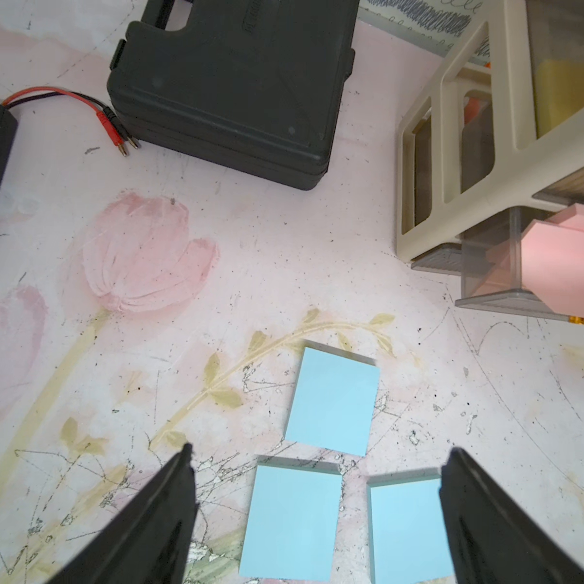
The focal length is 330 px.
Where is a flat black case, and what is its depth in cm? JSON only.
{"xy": [232, 85], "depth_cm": 27.4}
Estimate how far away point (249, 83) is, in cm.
27.9
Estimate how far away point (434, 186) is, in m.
0.279
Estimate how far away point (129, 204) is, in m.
0.301
